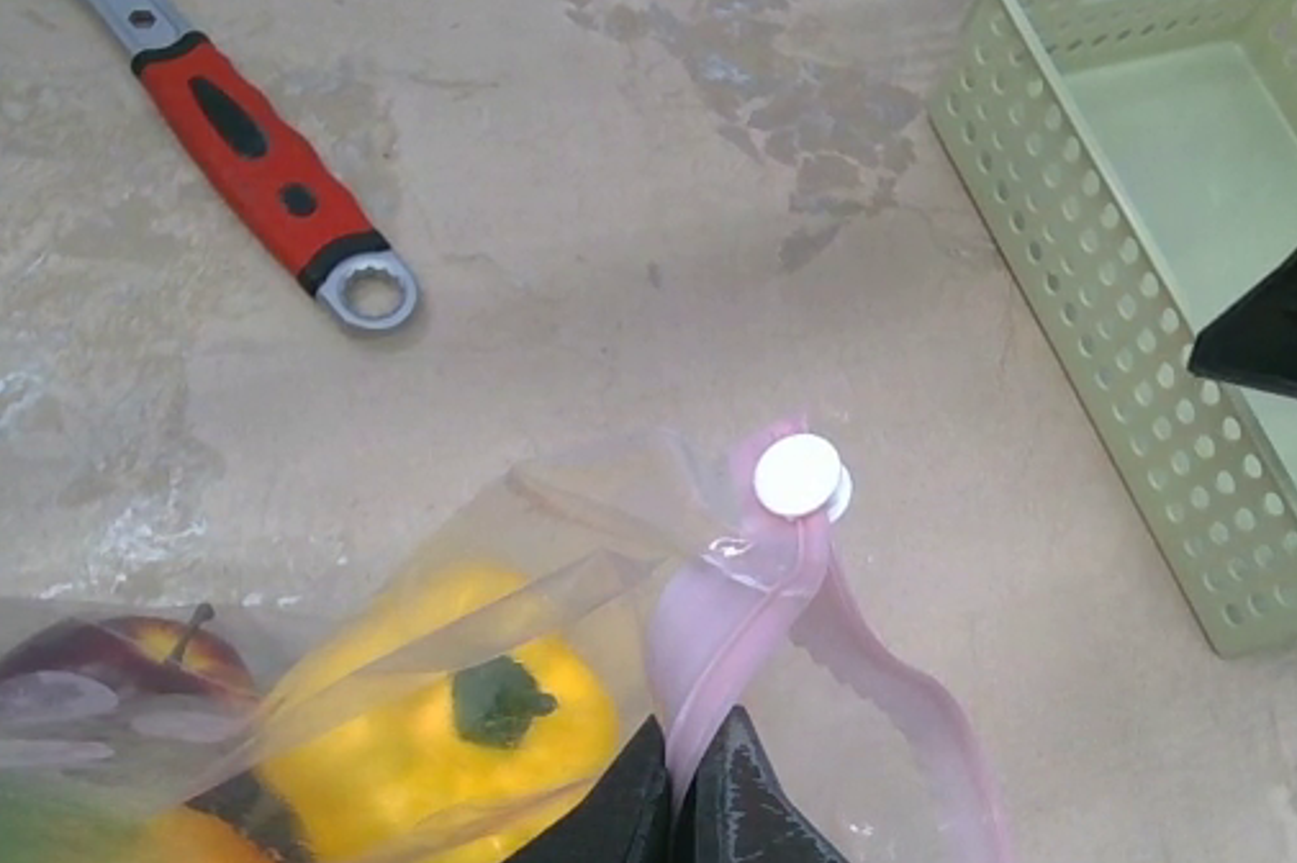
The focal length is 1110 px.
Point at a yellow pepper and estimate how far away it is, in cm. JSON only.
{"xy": [496, 735], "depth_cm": 23.5}
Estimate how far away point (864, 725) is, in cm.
39.0
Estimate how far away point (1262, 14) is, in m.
0.529
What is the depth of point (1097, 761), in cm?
40.8
